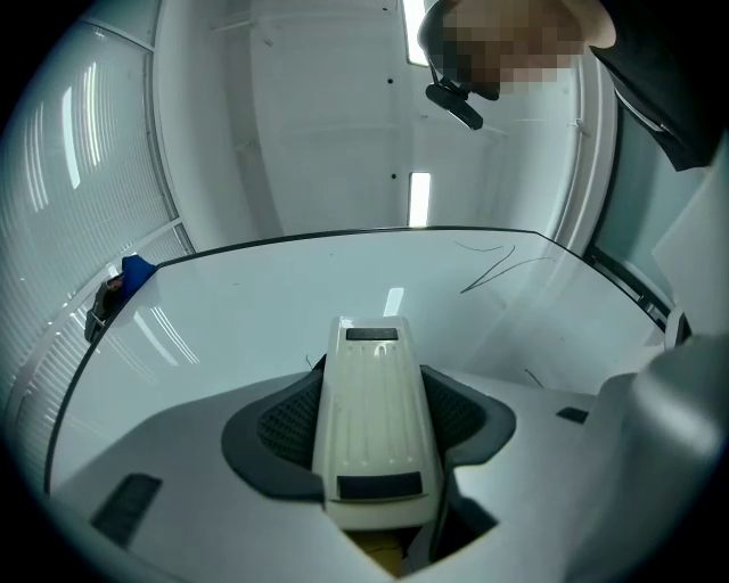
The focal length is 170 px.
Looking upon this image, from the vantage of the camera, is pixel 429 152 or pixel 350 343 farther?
pixel 429 152

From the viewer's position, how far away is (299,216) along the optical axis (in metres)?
1.653

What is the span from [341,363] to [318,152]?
1890mm

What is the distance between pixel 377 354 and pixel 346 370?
0.018m

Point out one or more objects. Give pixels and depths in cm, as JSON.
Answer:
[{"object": "eraser", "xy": [376, 423], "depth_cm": 6.2}]

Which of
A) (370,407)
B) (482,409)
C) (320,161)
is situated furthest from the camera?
(320,161)

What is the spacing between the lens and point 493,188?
5.654 ft

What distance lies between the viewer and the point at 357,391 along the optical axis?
7.3 centimetres

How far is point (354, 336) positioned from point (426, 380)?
0.045 m

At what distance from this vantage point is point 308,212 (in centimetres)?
164.7

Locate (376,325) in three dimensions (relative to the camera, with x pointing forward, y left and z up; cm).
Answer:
(10.0, -0.5, -2.2)

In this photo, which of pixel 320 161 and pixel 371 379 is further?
pixel 320 161

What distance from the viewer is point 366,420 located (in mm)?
63

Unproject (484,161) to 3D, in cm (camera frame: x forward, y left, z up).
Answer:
(152.1, -138.9, 150.1)

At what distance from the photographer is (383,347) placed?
9.1 centimetres

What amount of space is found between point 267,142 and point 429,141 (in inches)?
64.23

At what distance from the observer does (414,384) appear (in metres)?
0.075

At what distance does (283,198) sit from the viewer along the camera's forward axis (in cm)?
153.0
